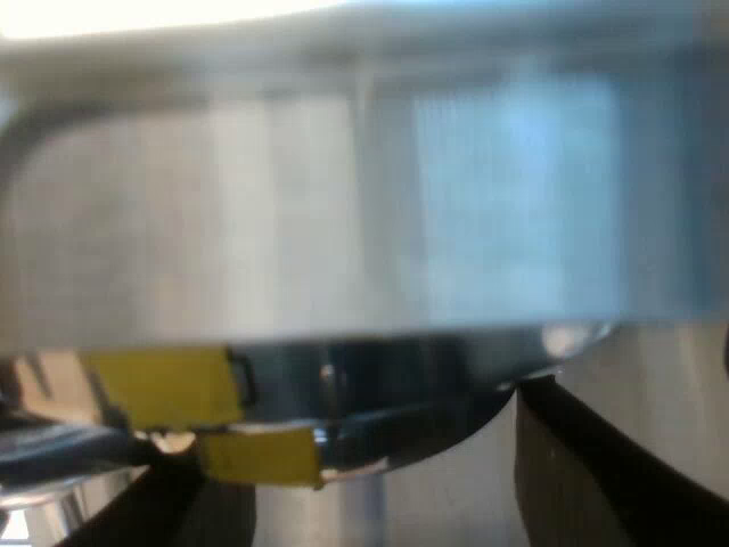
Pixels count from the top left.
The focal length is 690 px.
- Does the camera see pixel x=538, y=494 from a shorter distance than pixel x=613, y=464? Return a boolean.
= false
- Checking: how far is pixel x=617, y=471 from my camera right now? I need it in centimetres. Round it. Just the number.
= 8
- How far does pixel x=220, y=522 lie from the point of view of this shot? I need it in centimetres. Round it. Just the number.
= 10
